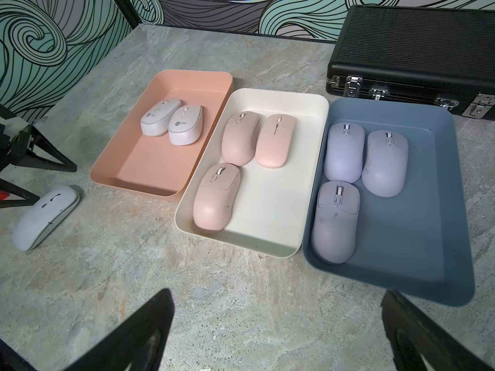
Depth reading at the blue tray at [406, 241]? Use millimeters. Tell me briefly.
287 mm from the camera.
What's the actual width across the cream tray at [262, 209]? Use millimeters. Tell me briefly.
About 192 mm, judging by the image.
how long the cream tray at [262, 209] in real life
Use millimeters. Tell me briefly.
I'd put the cream tray at [262, 209] at 270 mm.
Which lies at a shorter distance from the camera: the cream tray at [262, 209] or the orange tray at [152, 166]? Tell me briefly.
The cream tray sits closer.
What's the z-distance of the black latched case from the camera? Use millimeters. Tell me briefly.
It's 357 mm away.
